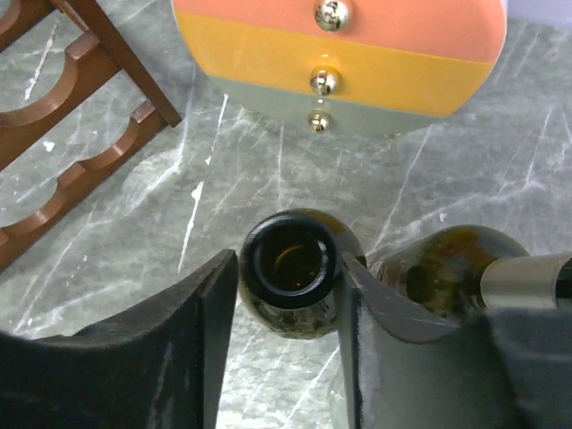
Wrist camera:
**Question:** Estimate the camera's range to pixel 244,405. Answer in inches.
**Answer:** Roughly 15.0 inches from the viewpoint.

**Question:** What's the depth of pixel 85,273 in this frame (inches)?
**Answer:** Pixel 85,273 sits about 16.2 inches away.

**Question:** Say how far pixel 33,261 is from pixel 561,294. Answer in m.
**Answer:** Best guess: 0.463 metres.

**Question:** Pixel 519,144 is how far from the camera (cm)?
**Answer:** The camera is 41.6 centimetres from pixel 519,144.

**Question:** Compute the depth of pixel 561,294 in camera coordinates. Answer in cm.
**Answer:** I'd say 11.9 centimetres.

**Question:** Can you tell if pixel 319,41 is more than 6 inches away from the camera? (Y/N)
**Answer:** Y

